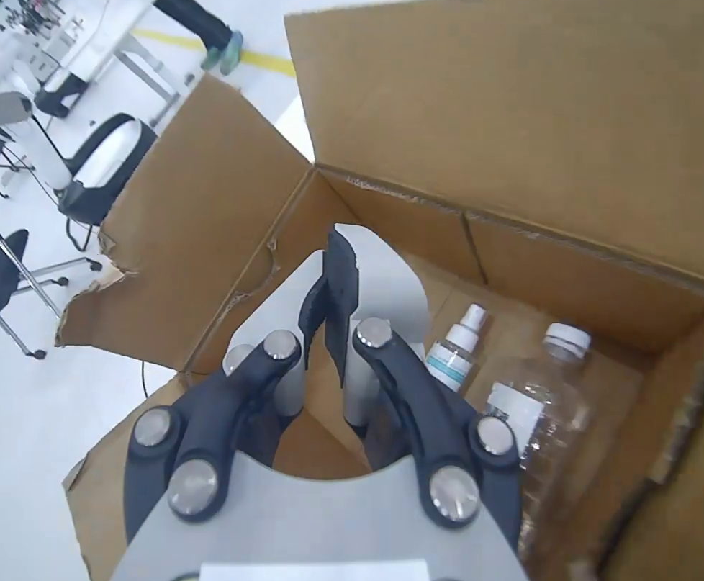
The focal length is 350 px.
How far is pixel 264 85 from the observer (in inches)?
69.69

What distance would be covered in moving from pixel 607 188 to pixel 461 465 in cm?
16.4

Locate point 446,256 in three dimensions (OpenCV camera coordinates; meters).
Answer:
(0.090, -0.033, 0.342)

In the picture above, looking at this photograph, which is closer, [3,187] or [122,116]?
[122,116]

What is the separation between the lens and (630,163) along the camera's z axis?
0.150 metres

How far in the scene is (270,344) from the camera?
0.283ft

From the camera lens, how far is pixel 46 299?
5.124 ft

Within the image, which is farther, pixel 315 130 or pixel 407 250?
pixel 407 250

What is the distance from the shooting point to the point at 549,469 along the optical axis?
285mm

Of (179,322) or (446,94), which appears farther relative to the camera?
(179,322)

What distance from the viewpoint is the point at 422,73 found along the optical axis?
18.8 centimetres

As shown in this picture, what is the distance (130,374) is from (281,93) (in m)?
1.535

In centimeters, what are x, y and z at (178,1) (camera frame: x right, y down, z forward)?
(-96.1, -158.8, 163.6)

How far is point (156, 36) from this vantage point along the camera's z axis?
2.853m

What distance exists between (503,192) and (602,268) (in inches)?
2.73

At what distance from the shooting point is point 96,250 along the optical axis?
1968 millimetres

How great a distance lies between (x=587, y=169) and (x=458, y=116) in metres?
0.073

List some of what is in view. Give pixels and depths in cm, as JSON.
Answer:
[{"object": "spray bottle", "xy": [457, 351], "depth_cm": 33.3}]
